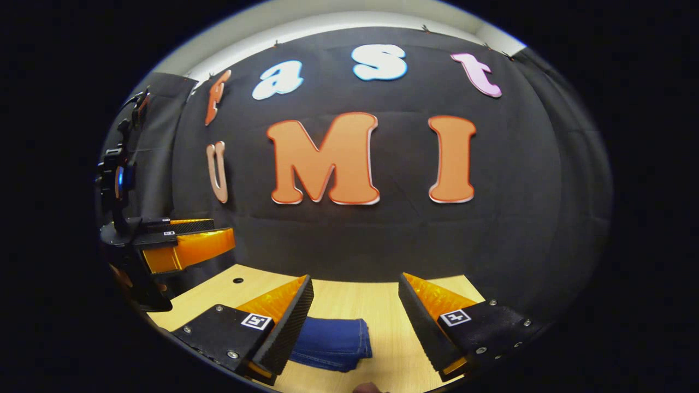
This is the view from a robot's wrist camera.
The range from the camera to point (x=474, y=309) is 2.4 inches.
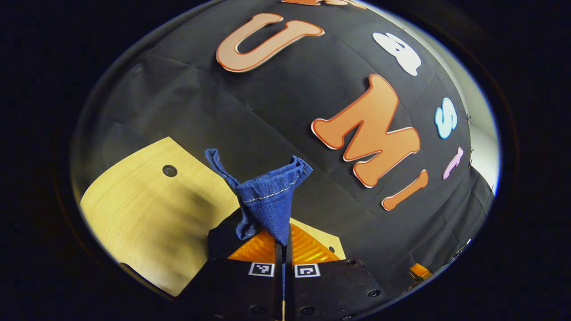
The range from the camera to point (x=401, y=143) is 15.5 inches.
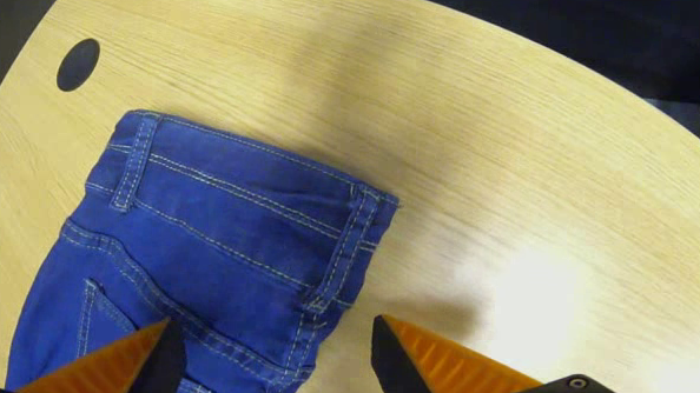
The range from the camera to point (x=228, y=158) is 6.8 inches.
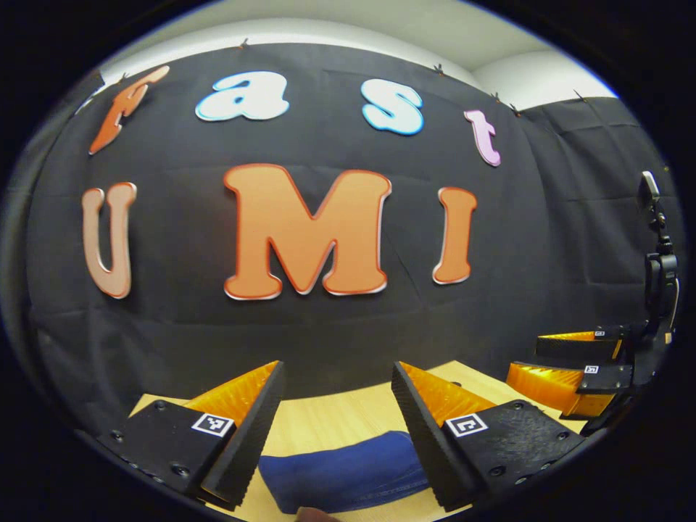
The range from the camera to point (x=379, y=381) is 28.3 inches.
